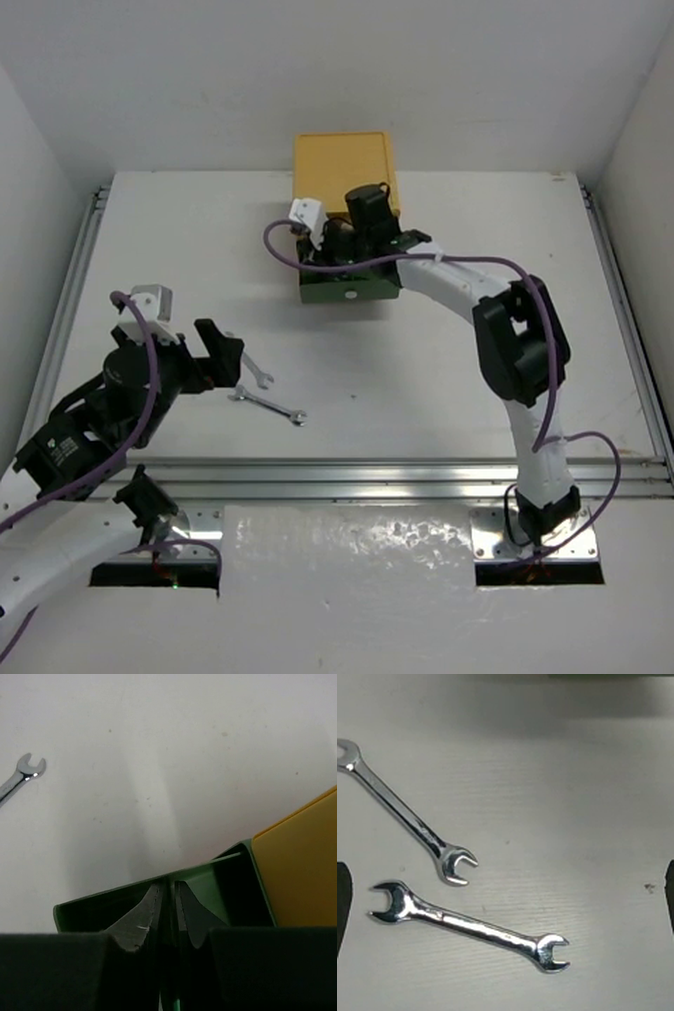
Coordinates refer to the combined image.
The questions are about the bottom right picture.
The surface at 517,906 appears at a camera distance of 42 cm.
Between the surface at 517,906 and the surface at 419,785, the distance is 12 cm.
The camera's distance to the surface at 510,793 comes out to 44 cm.
The distance between the lens and the surface at 483,770 is 44 cm.
The vector from the surface at 483,770 to the surface at 663,876 has a length of 18 cm.
